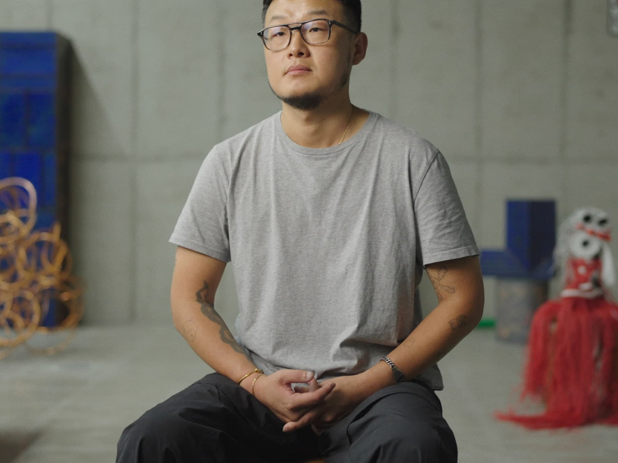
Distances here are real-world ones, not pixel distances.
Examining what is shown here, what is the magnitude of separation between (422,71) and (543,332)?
2.83 metres

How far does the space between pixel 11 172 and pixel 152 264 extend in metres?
1.21

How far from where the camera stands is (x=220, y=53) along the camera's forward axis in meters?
5.45

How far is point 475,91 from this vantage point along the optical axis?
546 centimetres

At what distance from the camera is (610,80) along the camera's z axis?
5.44m

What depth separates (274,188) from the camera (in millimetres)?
1555

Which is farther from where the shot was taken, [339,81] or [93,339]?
[93,339]

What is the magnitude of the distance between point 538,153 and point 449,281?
4268 mm

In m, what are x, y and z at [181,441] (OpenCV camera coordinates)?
(-0.23, 0.38, 1.30)

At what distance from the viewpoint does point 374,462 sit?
49.7 inches

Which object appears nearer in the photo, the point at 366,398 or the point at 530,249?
the point at 366,398

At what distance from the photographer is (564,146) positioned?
5.45 m

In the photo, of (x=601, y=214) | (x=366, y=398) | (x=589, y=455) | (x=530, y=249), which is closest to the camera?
(x=366, y=398)

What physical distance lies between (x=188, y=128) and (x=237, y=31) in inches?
32.3

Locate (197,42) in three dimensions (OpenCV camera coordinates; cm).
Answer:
(-85, -144, 543)

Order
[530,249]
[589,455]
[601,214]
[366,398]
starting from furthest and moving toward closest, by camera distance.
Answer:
[530,249]
[601,214]
[589,455]
[366,398]

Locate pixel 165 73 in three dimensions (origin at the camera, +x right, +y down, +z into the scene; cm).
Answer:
(-109, -120, 544)

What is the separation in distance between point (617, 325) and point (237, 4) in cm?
364

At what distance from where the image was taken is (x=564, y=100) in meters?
5.45

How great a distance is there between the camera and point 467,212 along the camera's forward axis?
18.6 feet

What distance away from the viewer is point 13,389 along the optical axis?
139 inches

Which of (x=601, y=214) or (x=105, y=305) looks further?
(x=105, y=305)

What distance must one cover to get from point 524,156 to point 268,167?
426cm
